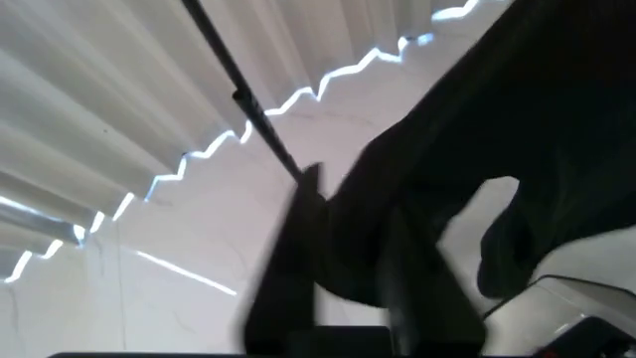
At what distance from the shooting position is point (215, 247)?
129.7 cm

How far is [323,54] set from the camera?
146.3cm

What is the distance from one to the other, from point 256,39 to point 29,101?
0.794 m

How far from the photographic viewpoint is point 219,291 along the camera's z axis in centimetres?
120.0

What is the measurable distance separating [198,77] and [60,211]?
85.8cm

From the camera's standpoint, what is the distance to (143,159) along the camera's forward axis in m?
1.414

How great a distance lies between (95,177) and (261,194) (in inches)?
27.53

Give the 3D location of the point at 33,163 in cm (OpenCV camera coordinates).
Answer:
(-105.0, -6.3, 118.0)

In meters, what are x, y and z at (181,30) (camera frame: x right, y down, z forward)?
(-0.476, -0.527, 1.125)

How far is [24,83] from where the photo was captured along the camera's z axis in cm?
99.1

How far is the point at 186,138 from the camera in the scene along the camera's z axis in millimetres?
1468

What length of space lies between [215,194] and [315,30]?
825 millimetres

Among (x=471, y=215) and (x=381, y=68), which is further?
(x=381, y=68)

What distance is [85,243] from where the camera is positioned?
4.890 feet

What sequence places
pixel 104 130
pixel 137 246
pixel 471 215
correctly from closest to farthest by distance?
pixel 471 215, pixel 104 130, pixel 137 246

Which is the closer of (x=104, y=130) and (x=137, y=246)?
(x=104, y=130)

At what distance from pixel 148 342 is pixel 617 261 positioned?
1.506 m

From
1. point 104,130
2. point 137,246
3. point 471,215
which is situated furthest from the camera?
point 137,246

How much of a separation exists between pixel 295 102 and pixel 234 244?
2.372 feet

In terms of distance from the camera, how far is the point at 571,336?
2.155 feet

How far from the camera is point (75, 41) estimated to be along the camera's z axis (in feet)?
3.225

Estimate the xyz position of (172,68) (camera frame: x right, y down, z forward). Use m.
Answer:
(-0.534, -0.415, 1.186)

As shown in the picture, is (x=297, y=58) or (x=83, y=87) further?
(x=297, y=58)
